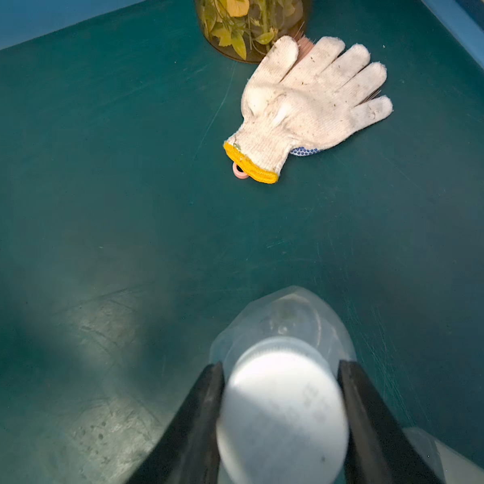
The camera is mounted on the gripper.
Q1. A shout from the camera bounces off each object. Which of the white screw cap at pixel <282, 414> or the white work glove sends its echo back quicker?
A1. The white screw cap.

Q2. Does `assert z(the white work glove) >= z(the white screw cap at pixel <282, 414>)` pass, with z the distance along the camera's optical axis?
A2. Yes.

